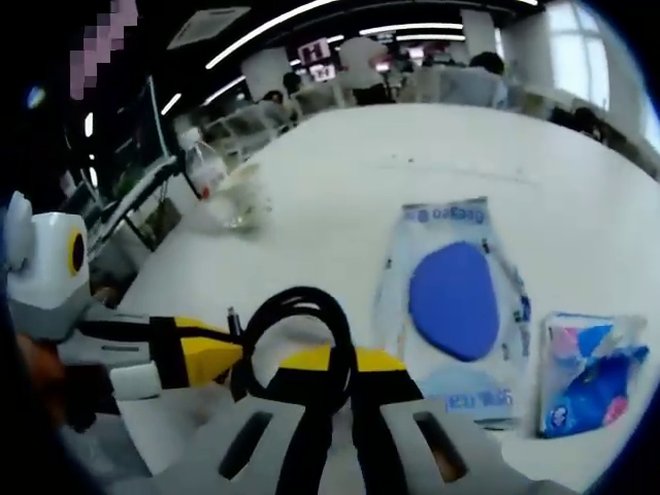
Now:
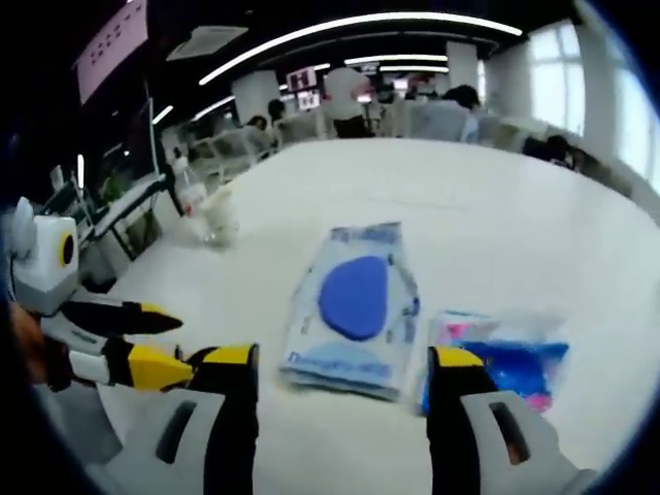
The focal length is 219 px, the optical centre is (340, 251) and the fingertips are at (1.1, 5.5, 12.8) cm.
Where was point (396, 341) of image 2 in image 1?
[513, 357]
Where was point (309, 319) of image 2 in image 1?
[403, 335]
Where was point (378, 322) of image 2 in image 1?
[492, 333]
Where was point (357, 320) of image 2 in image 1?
[465, 332]
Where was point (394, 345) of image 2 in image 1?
[512, 363]
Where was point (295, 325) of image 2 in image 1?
[387, 345]
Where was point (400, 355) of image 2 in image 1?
[520, 373]
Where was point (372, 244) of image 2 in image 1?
[459, 225]
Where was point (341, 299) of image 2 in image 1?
[439, 304]
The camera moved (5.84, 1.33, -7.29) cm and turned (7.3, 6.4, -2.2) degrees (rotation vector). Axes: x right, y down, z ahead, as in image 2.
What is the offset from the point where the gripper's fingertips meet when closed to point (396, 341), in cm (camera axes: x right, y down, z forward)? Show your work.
In image 1: (513, 357)
Lens distortion: too large to triangulate
Depth by eye ≈ 18.2 cm
Right of the camera ≈ 5.1 cm
Down from the camera ≈ 8.2 cm
From the fingertips = (right, down, depth) - fingertips = (5.1, 8.2, 18.2) - (1.1, 5.5, 12.8) = (4.0, 2.7, 5.4) cm
Between the fingers? no
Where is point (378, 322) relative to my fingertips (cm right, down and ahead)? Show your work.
In image 1: (492, 333)
Lens distortion: too large to triangulate
Depth by eye ≈ 19.9 cm
Right of the camera ≈ 3.7 cm
Down from the camera ≈ 6.8 cm
From the fingertips = (right, down, depth) - fingertips = (3.7, 6.8, 19.9) - (1.1, 5.5, 12.8) = (2.6, 1.3, 7.1) cm
Between the fingers? no
